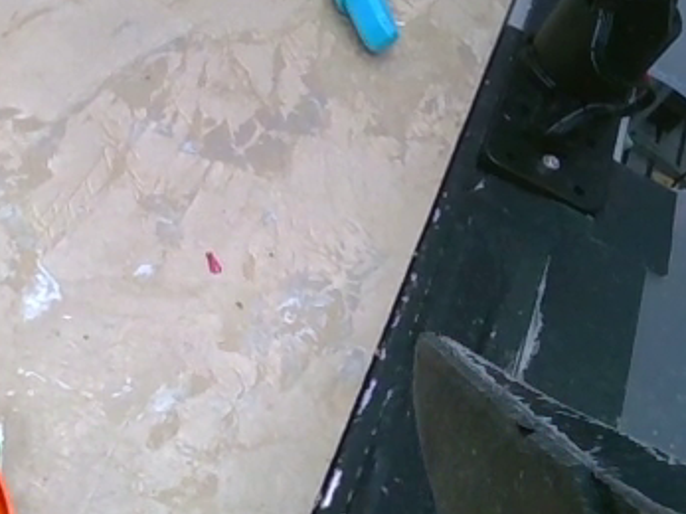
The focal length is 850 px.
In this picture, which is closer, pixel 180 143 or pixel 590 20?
pixel 180 143

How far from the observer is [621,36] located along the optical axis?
46.0cm

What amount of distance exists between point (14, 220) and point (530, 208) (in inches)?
10.43

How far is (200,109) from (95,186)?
76 millimetres

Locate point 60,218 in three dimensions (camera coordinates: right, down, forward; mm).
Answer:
(-128, -17, 369)

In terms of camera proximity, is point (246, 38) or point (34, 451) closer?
point (34, 451)

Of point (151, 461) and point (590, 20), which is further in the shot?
point (590, 20)

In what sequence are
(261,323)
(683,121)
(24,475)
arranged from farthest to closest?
(683,121)
(261,323)
(24,475)

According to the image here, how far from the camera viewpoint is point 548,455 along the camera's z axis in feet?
0.317

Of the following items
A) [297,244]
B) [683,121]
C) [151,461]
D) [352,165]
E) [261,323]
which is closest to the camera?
[151,461]

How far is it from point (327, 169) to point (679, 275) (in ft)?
0.636

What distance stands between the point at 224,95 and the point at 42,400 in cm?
19.3

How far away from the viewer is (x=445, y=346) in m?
0.137

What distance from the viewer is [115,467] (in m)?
0.323

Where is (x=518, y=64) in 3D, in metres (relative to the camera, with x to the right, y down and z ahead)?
(0.101, -0.114, 0.517)

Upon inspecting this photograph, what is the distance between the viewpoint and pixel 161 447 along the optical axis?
0.334 m

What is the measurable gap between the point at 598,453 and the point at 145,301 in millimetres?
290

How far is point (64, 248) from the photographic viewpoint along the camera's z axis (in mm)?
362

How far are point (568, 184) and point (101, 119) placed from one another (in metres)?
0.250

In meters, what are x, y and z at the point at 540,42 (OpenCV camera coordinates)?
(0.112, -0.124, 0.507)

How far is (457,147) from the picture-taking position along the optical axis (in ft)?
1.577

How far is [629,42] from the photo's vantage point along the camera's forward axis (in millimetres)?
461

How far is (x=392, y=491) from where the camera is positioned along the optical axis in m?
0.357
